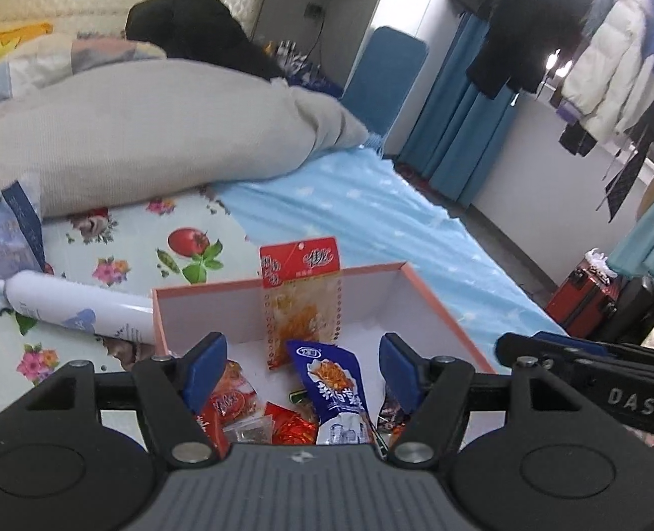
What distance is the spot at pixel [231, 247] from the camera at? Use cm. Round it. about 59 centimeters
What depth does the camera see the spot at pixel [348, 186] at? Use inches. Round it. about 35 inches
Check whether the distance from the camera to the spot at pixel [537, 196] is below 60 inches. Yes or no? no
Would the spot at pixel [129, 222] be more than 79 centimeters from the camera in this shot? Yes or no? no
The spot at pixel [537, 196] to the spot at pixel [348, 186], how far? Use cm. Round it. about 169 centimeters
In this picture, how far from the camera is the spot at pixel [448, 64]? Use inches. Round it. about 82 inches
